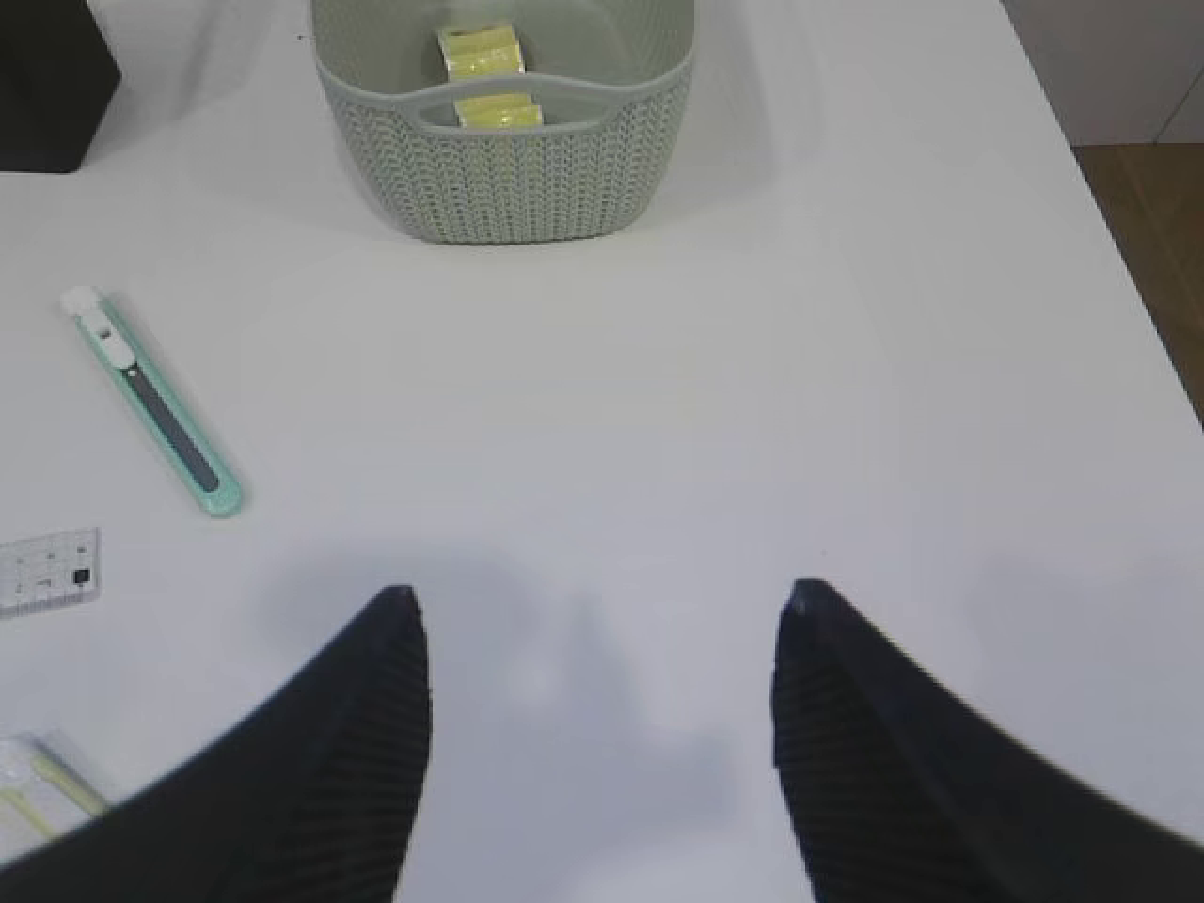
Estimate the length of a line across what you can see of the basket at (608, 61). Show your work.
Physical size ≈ 13.5 cm
Edge pixels: (337, 122), (680, 122)
Size in the image = 680 - 337 = 343 px
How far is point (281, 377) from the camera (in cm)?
37.9
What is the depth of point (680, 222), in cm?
43.1
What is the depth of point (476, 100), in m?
0.37
